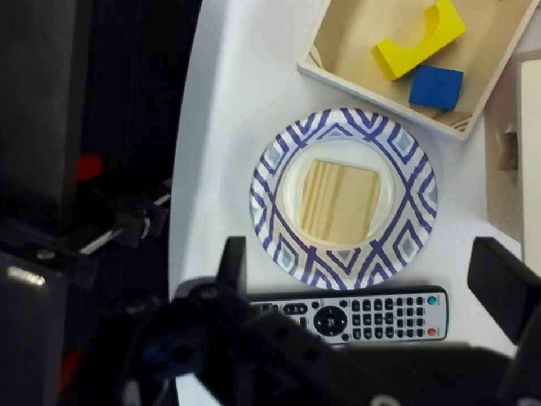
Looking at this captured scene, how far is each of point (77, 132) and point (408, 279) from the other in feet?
0.959

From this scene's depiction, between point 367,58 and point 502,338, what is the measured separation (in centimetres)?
28.5

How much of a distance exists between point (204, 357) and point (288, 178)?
25.6 centimetres

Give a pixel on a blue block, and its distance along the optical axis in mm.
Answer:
(437,88), 319 mm

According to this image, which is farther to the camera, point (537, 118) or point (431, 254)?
point (431, 254)

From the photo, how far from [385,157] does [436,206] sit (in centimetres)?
5.7

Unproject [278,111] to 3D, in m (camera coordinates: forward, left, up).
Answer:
(0.349, -0.007, 0.077)

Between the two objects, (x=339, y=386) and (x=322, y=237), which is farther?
(x=322, y=237)

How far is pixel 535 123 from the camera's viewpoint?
0.227m

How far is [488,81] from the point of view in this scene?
0.966ft

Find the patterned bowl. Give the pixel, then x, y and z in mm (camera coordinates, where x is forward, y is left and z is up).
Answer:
(266,198), at (346, 3, 4)

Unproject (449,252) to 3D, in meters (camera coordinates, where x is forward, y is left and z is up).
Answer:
(0.367, -0.161, -0.044)

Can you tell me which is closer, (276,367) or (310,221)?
(276,367)

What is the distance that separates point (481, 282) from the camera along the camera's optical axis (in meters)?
0.148

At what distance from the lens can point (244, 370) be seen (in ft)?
0.313

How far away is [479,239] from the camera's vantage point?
0.495 ft

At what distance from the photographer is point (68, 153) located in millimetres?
228

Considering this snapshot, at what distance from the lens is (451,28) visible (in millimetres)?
304

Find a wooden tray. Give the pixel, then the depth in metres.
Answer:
(358, 28), 0.330 metres

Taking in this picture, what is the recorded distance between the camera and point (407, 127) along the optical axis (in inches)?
13.62
